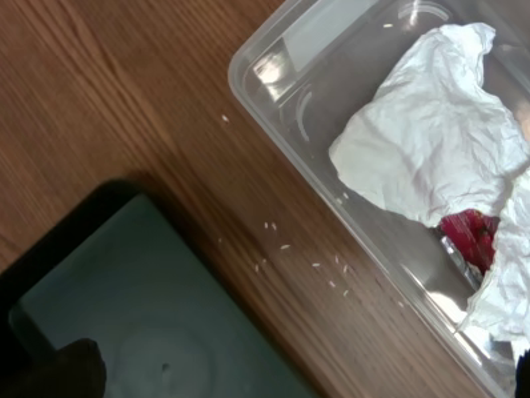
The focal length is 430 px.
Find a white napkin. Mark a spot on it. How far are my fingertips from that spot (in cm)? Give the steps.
Where the fingertips would meet: at (309, 365), depth ≈ 9.5 cm
White napkin: at (432, 155), depth ≈ 30.5 cm
Forward = object depth − fingertip depth = 30.5 − 9.5 = 21.0 cm
Right of the fingertips ≈ 8.4 cm
Down from the fingertips ≈ -7.4 cm
Total distance = √(forward² + right² + down²) = √(21.0² + 8.4² + (-7.4)²) = 23.8 cm
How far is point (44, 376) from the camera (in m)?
0.075
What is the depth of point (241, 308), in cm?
35.1
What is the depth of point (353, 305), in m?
0.346
